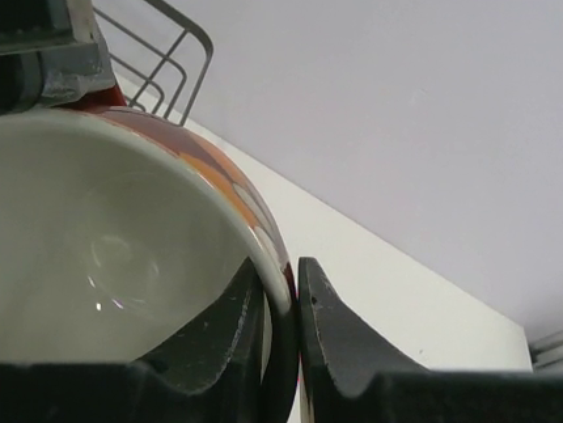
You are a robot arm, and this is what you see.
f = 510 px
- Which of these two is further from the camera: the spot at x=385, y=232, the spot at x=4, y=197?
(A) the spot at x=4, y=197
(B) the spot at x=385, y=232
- (B) the spot at x=385, y=232
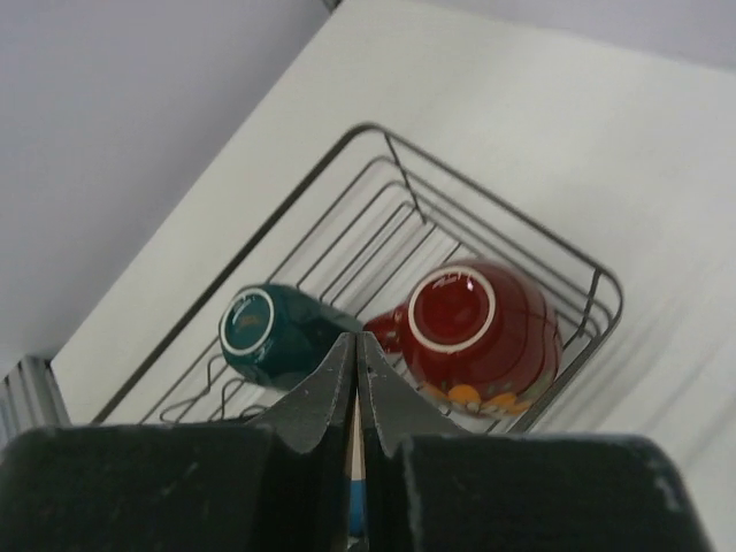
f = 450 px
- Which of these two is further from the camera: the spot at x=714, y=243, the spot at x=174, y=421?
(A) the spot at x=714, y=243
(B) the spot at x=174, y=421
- (B) the spot at x=174, y=421
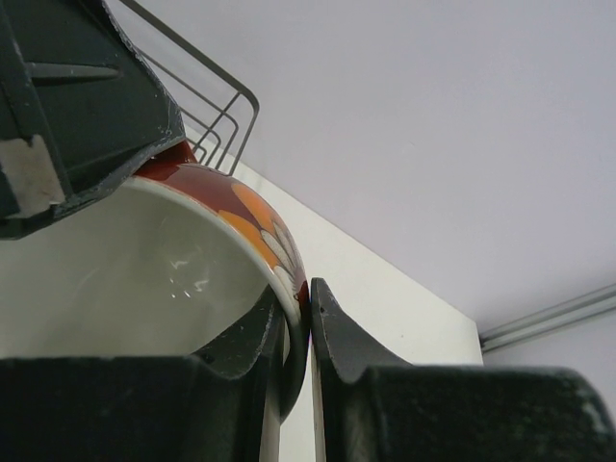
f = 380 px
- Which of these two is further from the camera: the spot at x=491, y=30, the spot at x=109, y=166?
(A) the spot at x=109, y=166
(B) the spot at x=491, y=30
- (B) the spot at x=491, y=30
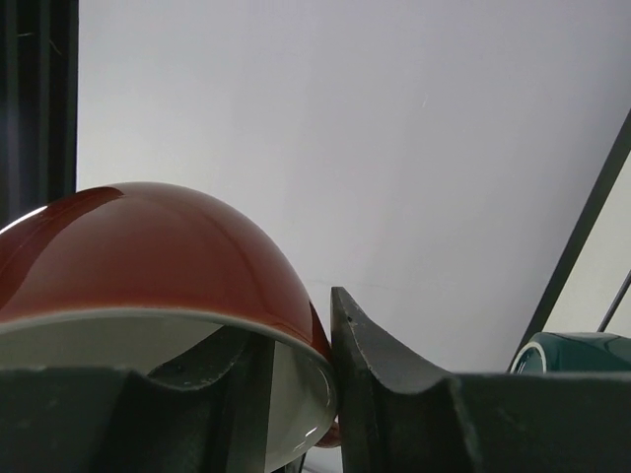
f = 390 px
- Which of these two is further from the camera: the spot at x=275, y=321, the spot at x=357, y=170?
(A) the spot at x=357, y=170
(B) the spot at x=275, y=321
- (A) the spot at x=357, y=170
